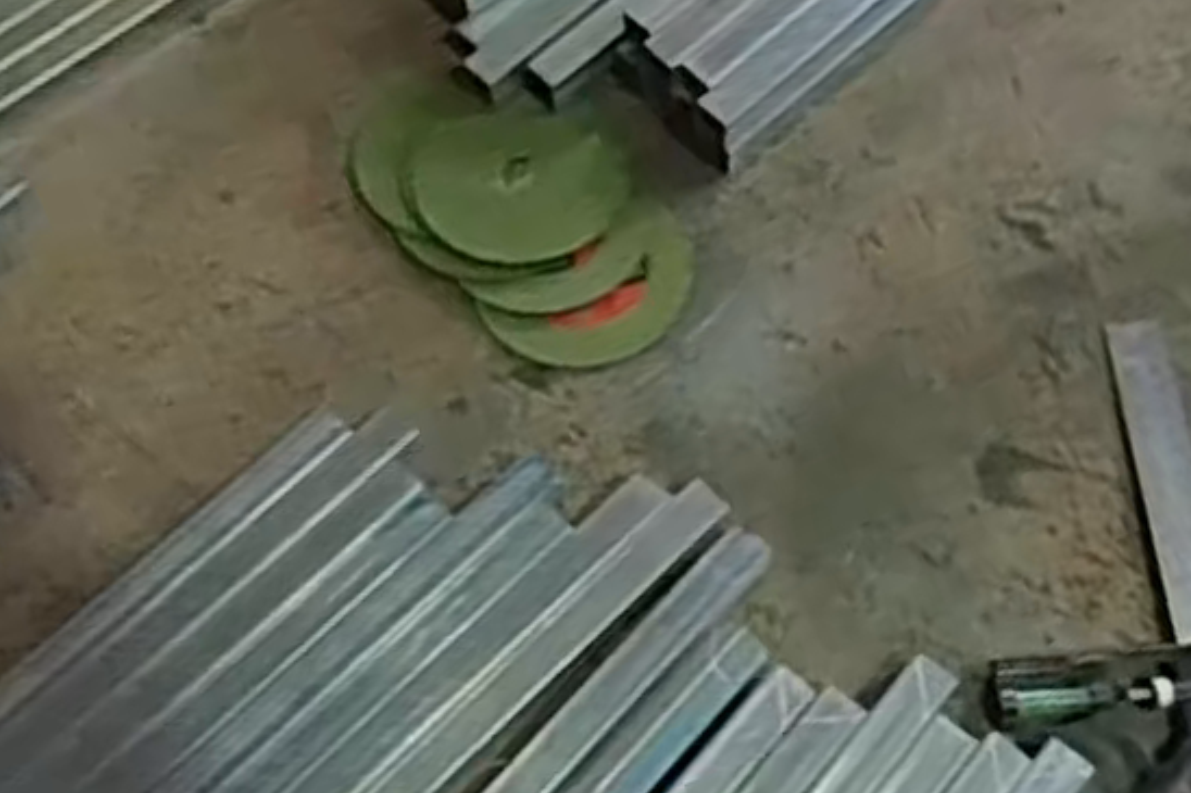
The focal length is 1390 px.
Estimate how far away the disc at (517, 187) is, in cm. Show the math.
Opposite edges: (406, 187), (631, 187)
True size ≈ 10.9 cm
Apparent size = 631 - 406 = 225 px
Distance = focal length × true size / apparent size = 1390 × 10.9 / 225 = 67.3 cm
